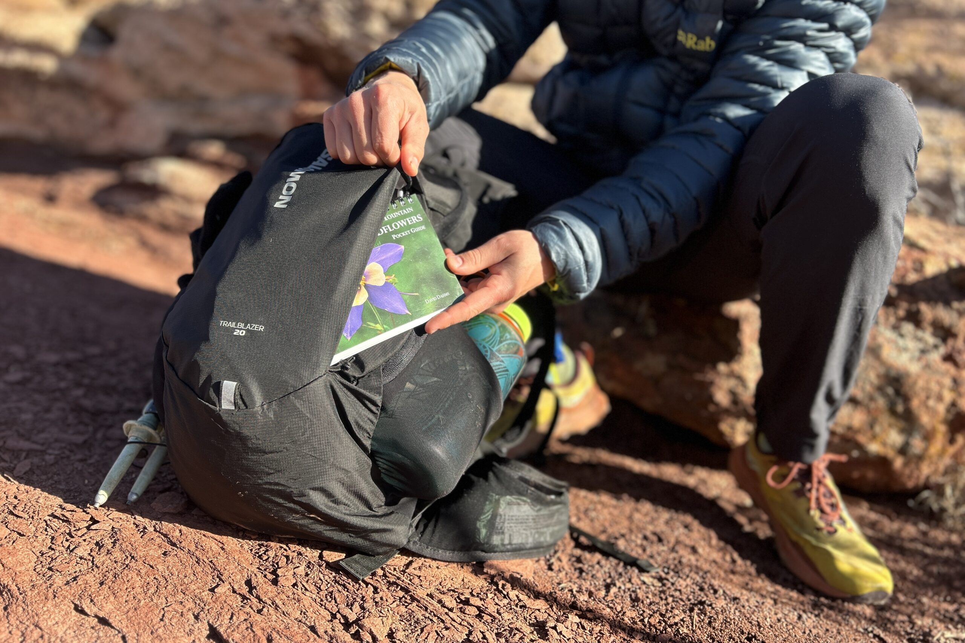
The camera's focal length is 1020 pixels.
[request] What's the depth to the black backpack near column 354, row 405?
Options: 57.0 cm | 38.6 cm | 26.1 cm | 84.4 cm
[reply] 84.4 cm
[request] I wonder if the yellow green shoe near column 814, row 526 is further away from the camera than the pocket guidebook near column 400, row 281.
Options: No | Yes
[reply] Yes
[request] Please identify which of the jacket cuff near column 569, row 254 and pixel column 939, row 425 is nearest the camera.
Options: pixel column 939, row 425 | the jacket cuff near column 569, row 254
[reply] the jacket cuff near column 569, row 254
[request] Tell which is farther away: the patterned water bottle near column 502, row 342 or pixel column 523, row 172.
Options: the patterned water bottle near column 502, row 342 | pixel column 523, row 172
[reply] pixel column 523, row 172
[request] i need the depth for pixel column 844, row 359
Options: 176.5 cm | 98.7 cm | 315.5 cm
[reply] 98.7 cm
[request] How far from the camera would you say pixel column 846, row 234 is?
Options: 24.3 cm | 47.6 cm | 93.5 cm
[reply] 93.5 cm
